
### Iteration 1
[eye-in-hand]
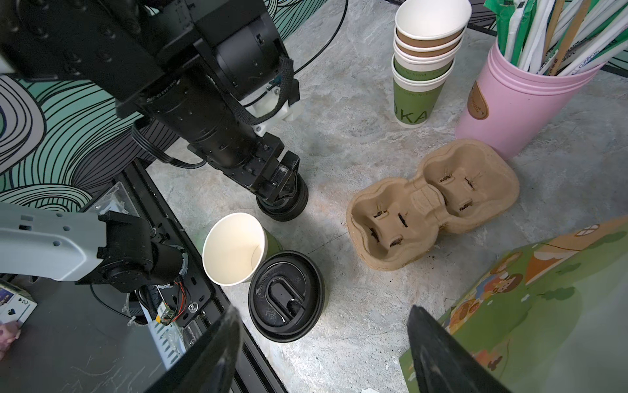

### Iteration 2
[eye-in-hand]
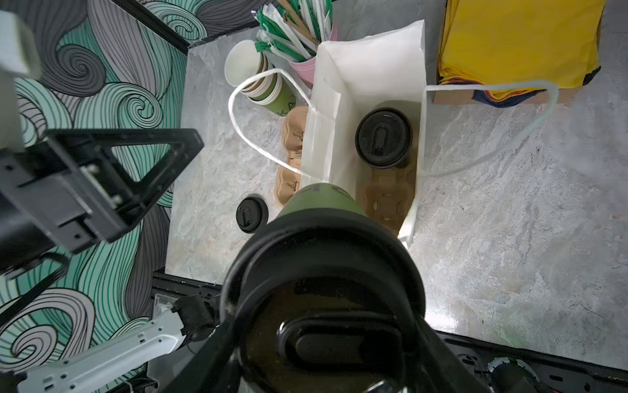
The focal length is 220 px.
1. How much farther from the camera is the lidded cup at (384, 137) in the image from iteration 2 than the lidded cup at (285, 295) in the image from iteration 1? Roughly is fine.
10 cm
